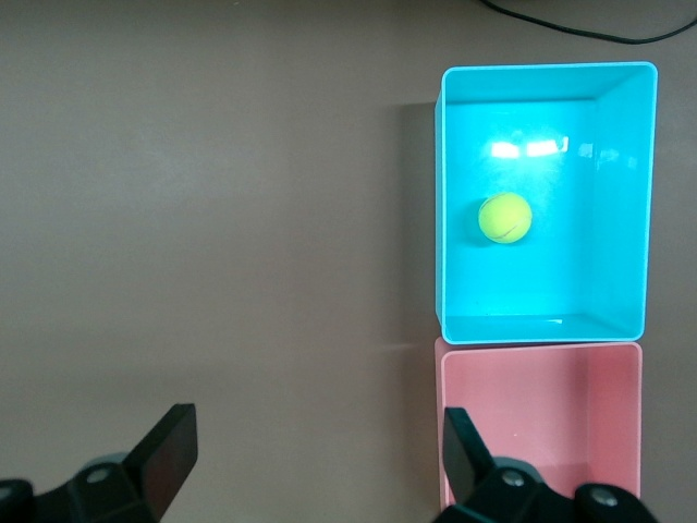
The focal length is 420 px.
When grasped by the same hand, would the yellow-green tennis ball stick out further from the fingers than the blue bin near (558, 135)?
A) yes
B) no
B
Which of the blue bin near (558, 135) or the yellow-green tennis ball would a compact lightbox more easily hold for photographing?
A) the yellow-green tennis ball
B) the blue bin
A
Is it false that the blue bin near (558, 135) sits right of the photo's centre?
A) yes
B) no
B
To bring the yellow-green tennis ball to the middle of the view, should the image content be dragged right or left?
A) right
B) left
B
